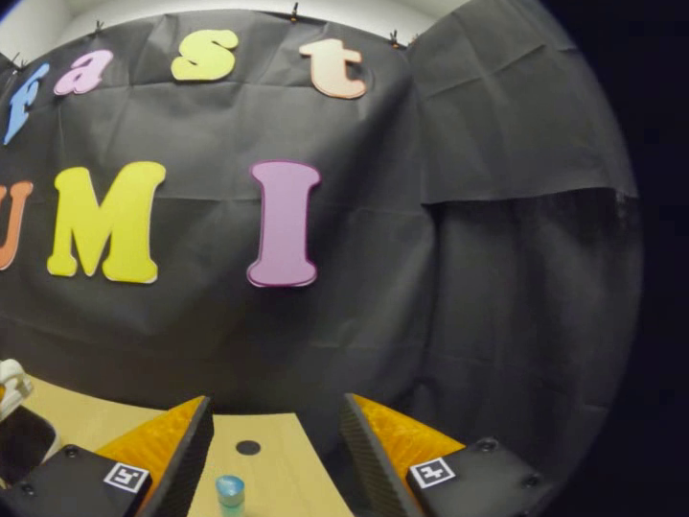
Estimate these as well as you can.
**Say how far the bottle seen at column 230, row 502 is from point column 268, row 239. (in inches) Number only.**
23.1

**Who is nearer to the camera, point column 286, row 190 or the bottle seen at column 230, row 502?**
bottle seen at column 230, row 502

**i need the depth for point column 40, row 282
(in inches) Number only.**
19.6

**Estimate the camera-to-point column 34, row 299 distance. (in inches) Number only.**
19.1

